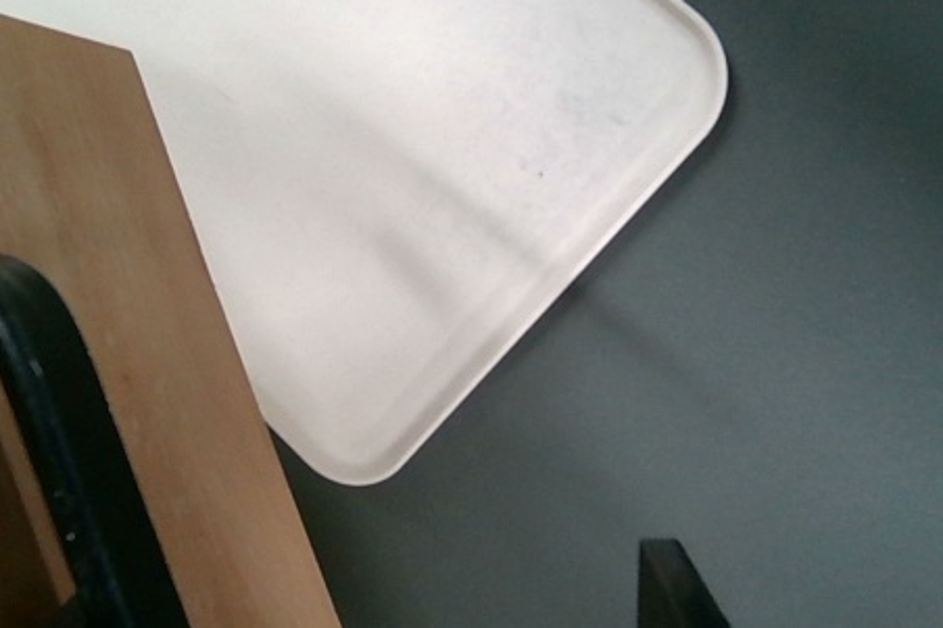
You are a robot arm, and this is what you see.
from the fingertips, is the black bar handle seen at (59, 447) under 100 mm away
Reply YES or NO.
YES
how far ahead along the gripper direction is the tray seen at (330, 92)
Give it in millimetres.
Looks like 234 mm.
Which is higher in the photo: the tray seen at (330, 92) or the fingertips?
The tray seen at (330, 92) is higher in the photo.
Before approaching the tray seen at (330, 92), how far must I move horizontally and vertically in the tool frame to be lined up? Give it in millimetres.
Move 44 mm to the left and 111 mm up.
